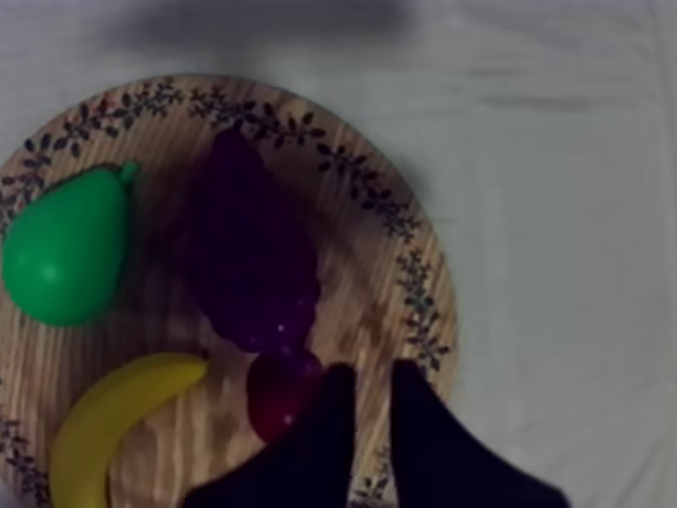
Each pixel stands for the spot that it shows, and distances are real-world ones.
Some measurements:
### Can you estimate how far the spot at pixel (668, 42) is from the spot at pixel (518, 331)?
About 27.5 cm

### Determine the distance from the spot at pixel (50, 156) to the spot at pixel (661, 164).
About 42.7 cm

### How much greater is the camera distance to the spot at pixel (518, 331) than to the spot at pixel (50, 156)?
About 9.1 cm

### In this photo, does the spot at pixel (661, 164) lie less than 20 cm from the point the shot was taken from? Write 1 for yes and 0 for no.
0

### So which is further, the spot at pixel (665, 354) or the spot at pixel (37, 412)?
The spot at pixel (665, 354)

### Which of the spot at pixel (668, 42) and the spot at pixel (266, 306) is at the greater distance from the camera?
The spot at pixel (668, 42)

